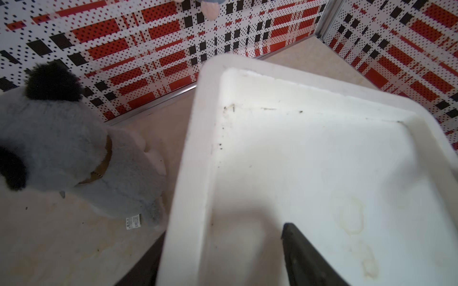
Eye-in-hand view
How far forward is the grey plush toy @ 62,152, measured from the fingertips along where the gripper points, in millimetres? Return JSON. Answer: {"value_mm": 89}
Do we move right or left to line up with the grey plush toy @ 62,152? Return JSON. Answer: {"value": "left"}
